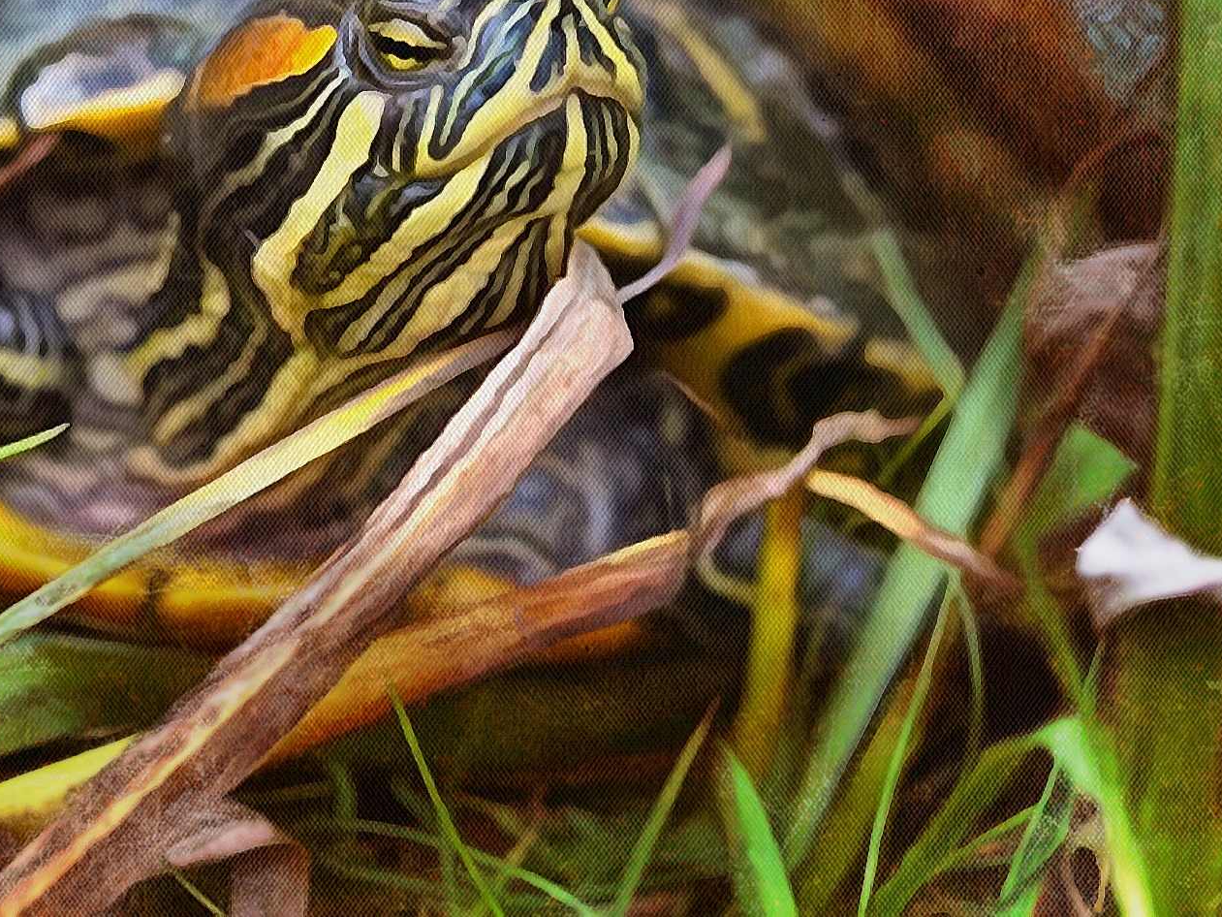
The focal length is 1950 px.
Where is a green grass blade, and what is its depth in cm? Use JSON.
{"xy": [916, 571], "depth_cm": 22.1}
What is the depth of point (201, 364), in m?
0.271
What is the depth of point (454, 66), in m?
0.226
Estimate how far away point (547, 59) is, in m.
0.220
